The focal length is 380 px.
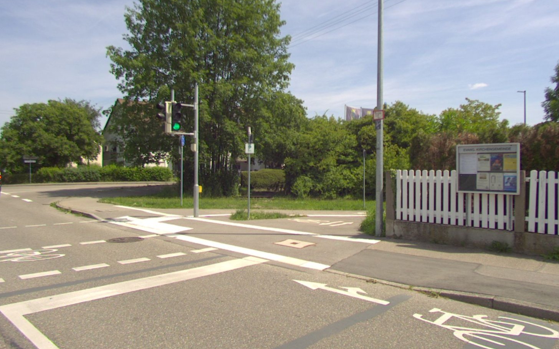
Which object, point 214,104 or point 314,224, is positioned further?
point 214,104

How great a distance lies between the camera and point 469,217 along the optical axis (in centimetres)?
692

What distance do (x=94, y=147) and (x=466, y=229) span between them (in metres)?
46.9

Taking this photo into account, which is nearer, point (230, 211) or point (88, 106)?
point (230, 211)

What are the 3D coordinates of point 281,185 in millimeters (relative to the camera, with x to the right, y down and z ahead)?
(167, 789, 29587)

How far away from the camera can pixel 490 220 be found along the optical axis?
266 inches

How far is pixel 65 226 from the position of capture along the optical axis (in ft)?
36.0

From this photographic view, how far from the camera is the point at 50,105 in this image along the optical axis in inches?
1798

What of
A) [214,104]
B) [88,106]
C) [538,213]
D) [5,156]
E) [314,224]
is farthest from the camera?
[88,106]

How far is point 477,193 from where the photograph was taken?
22.3 ft

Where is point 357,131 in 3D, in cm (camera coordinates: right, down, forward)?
(528, -282, 2557)

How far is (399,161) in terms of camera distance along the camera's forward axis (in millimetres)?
21275

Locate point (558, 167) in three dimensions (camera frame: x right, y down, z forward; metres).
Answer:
(4.61, -0.11, 6.20)

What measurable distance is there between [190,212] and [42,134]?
122 feet

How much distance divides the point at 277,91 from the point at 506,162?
2219 cm

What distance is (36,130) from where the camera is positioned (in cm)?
4305

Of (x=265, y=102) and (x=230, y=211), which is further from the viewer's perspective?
(x=265, y=102)

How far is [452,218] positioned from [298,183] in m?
15.3

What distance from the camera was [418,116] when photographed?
76.8ft

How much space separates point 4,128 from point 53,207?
3436 centimetres

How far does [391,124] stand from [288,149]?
22.3 ft

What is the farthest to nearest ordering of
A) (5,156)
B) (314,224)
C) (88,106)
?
1. (88,106)
2. (5,156)
3. (314,224)

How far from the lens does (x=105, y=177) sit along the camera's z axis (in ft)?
143
